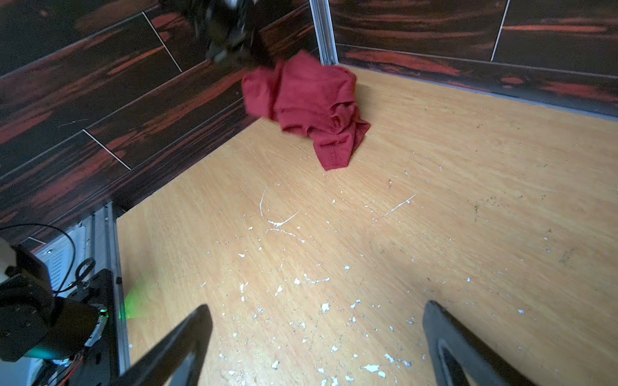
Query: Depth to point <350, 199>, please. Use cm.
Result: 34.8 cm
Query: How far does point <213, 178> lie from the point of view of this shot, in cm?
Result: 47.7 cm
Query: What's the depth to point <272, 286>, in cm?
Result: 29.4 cm
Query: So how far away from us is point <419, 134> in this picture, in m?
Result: 0.397 m
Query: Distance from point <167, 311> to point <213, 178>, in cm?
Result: 25.0 cm
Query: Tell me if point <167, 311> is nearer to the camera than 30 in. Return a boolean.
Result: true
